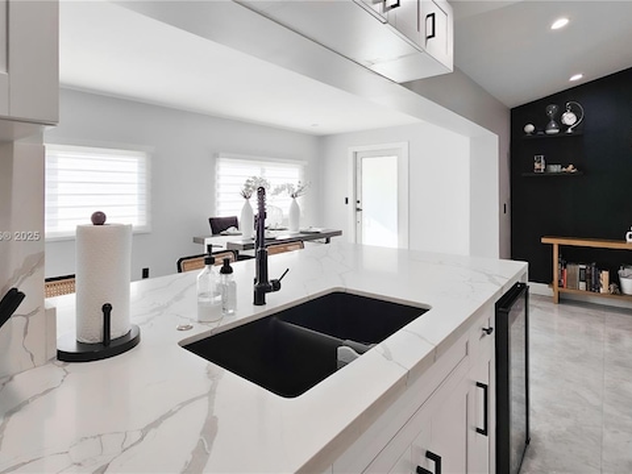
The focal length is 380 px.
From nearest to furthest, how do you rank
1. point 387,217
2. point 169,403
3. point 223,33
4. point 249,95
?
1. point 169,403
2. point 223,33
3. point 249,95
4. point 387,217

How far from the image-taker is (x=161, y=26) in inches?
97.1

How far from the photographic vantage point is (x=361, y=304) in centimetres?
148

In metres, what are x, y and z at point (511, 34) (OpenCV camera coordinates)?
(1.48, -1.54, 2.98)

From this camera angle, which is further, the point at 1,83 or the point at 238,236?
the point at 238,236

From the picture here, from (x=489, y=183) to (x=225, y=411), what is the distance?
15.6 feet

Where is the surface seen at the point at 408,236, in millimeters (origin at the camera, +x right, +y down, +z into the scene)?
(1528, -8, 6404)

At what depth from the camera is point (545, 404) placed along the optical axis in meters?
2.42

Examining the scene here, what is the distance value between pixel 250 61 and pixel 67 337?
286 cm

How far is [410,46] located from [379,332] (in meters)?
1.35

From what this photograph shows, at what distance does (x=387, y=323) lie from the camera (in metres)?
1.41

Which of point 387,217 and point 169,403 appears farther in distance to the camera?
point 387,217

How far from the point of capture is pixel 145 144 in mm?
4512

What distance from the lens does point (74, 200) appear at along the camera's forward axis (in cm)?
395

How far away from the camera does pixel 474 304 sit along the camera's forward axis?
4.15 ft

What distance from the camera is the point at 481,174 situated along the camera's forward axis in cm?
479

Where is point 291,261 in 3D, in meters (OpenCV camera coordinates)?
(-0.14, 0.13, 2.03)

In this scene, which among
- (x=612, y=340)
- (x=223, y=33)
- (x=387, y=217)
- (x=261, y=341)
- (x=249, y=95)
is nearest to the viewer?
(x=261, y=341)

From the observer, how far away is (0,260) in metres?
0.71

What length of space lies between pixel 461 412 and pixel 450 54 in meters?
1.93

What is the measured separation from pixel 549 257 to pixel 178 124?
506 cm

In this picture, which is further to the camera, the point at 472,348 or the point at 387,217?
the point at 387,217

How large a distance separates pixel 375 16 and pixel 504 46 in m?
2.16
